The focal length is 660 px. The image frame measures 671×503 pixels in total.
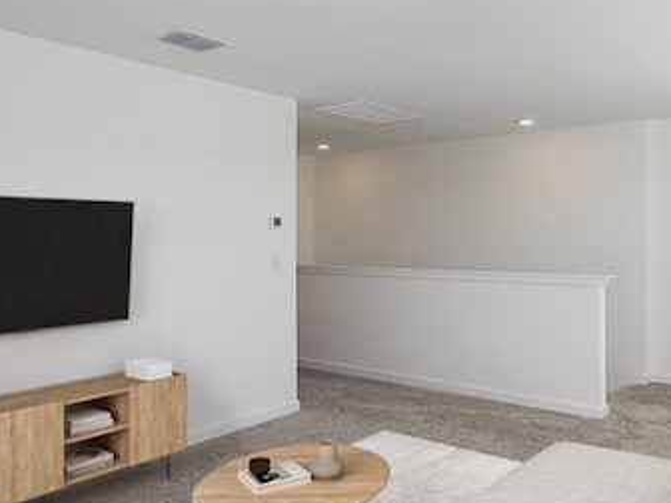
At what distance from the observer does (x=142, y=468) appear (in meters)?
4.13

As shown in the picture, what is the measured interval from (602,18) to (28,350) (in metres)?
3.39

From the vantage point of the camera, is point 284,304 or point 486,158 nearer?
point 284,304

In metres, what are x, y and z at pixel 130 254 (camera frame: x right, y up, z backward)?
(-1.19, -0.01, -4.14)

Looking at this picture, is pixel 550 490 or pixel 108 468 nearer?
pixel 550 490

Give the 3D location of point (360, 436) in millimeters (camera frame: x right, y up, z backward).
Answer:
(186, -1254, -4543)

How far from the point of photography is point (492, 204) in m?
6.76

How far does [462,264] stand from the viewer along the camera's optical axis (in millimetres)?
7040

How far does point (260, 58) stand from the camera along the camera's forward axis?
3.96 m

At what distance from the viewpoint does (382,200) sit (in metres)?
7.71

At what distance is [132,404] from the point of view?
3.71 m

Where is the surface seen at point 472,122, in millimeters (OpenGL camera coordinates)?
(1259, 1180, -5904)

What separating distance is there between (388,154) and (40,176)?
4.48 m

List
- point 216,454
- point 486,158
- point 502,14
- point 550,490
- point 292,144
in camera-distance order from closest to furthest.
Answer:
point 550,490 < point 502,14 < point 216,454 < point 292,144 < point 486,158

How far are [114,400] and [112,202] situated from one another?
112 cm

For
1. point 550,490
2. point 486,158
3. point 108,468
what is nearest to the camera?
point 550,490

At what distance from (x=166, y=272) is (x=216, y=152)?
2.88ft

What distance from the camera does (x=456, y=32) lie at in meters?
3.33

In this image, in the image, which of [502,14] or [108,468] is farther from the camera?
[108,468]

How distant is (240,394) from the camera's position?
4.83m

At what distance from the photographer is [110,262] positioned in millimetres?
4034

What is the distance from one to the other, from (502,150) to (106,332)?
4222 millimetres

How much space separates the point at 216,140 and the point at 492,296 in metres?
2.48
